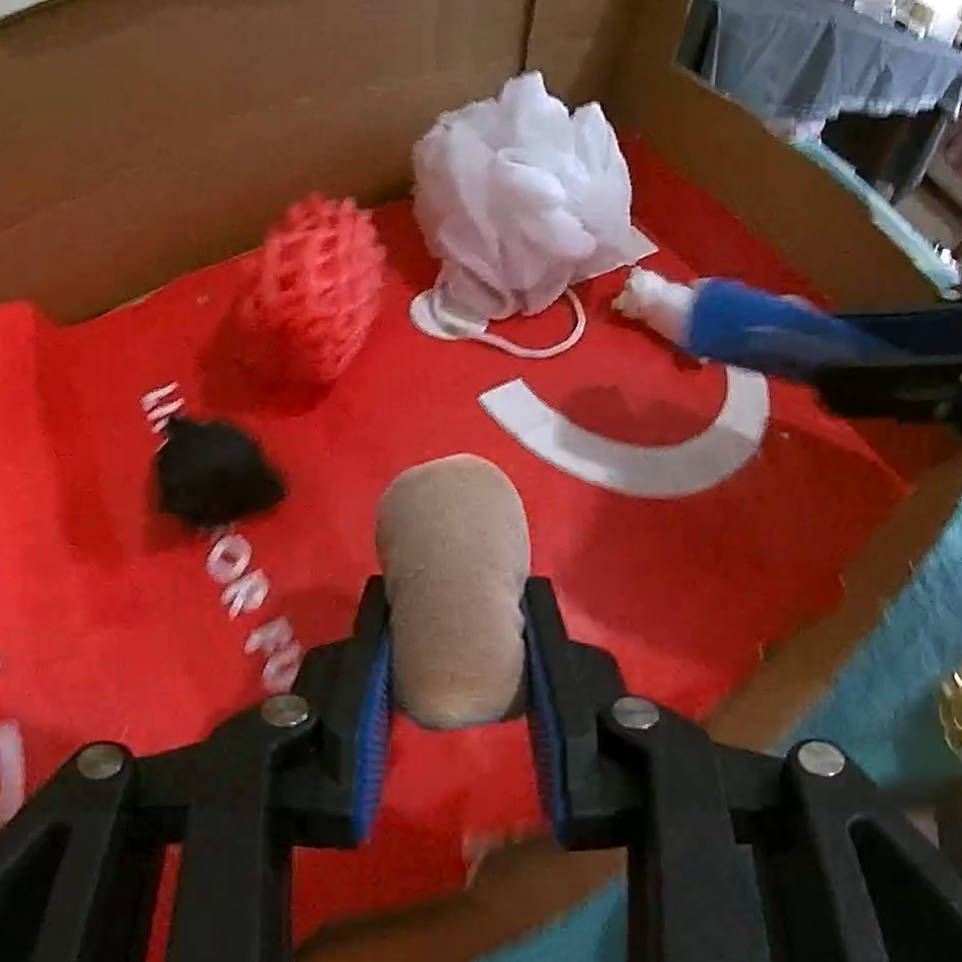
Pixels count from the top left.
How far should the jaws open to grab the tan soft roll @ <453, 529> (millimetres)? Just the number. 24
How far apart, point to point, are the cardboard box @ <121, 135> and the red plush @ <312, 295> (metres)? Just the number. 0.104
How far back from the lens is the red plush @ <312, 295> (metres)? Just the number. 0.177
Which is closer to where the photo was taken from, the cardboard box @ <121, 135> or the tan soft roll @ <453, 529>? tan soft roll
